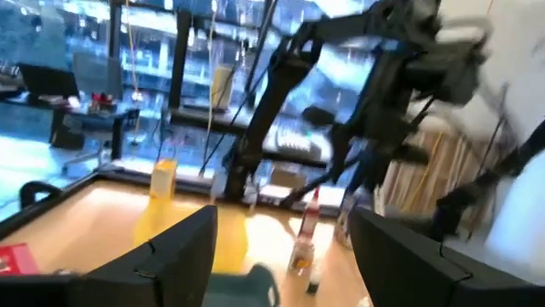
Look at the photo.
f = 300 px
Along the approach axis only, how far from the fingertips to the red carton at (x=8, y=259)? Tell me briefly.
The gripper's remaining advance to be level with the red carton at (x=8, y=259) is 12.6 cm.
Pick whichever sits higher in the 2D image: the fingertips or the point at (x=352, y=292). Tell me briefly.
In the 2D image, the fingertips appear higher than the point at (x=352, y=292).
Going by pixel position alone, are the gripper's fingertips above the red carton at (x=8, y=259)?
Yes.
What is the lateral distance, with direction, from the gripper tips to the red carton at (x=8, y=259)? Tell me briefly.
Measured left/right from the fingertips, the red carton at (x=8, y=259) sits 23.7 cm to the left.
